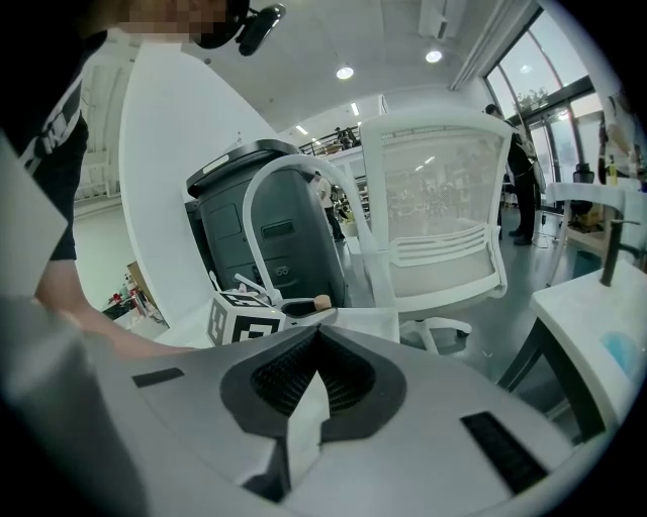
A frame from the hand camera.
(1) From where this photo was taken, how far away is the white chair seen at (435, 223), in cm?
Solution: 35.0
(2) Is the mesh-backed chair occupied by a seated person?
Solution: No, the mesh-backed chair is unoccupied.
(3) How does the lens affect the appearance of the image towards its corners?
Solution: Fisheye distortion with darkened corners.
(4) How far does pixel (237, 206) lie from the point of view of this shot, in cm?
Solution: 52.7
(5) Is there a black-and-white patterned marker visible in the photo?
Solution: Yes, a black-and-white patterned marker is visible.
